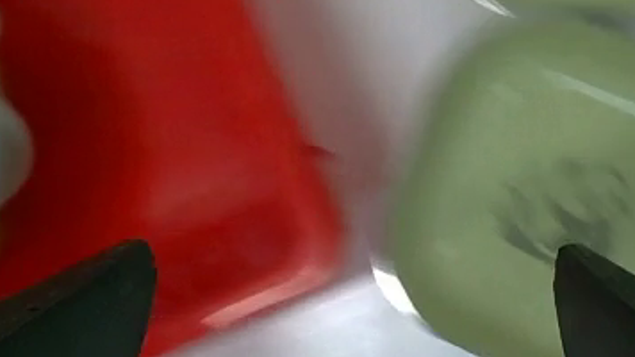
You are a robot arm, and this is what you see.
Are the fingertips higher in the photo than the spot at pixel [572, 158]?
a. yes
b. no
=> b. no
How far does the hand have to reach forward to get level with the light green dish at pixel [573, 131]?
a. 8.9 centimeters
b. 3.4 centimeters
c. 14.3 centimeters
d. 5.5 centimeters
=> c. 14.3 centimeters
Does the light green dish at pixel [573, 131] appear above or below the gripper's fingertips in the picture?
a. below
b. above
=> b. above
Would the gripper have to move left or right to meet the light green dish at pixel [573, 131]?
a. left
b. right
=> b. right
